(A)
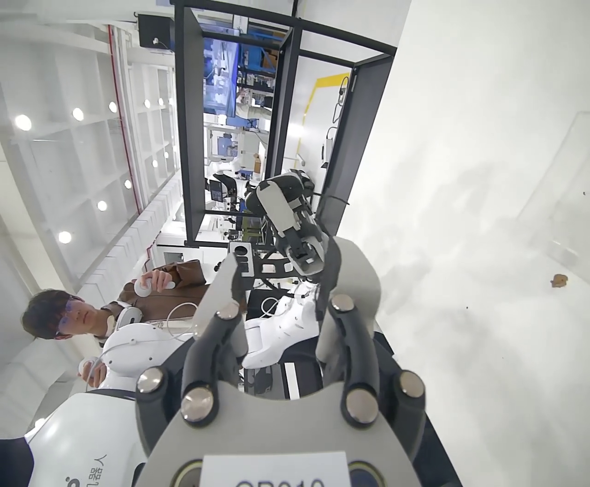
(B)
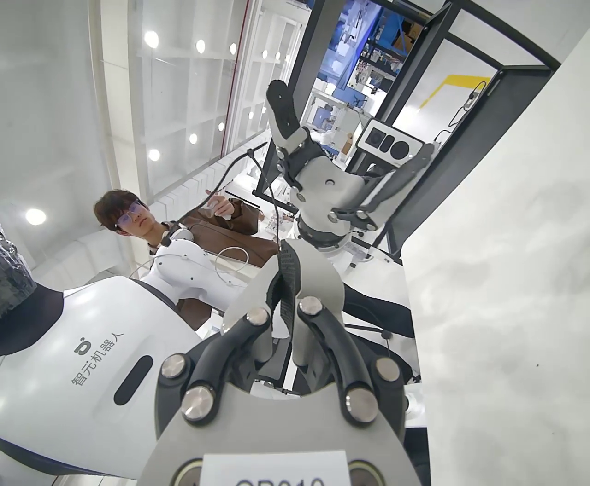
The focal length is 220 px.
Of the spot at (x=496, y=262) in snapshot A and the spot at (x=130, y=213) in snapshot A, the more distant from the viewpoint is the spot at (x=130, y=213) in snapshot A.
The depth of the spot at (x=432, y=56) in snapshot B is two feet.
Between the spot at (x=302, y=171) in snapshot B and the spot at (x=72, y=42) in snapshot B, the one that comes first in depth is the spot at (x=302, y=171) in snapshot B.
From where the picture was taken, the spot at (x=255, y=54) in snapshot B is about thirteen feet away.
